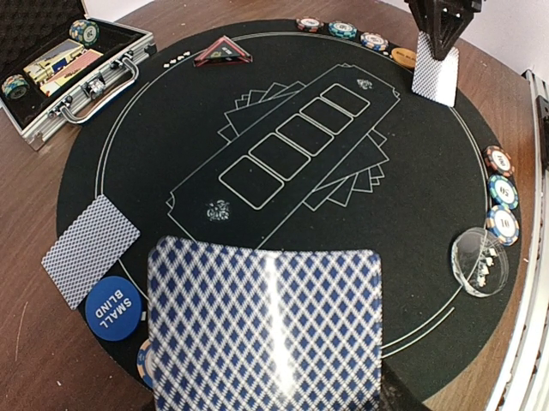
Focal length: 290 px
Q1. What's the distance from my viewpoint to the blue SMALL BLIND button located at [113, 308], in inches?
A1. It's roughly 6.9 inches from the lens.

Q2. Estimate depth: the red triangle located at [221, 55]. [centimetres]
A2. I'd say 30.5 centimetres.

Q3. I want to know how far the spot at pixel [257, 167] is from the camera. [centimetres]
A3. I'd estimate 23.9 centimetres.

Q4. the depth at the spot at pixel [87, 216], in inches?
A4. Approximately 8.3 inches.

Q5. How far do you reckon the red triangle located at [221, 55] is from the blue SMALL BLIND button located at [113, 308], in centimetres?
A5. About 29.3 centimetres, straight-line.

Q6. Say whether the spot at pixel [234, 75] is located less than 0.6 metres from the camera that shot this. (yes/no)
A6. Yes

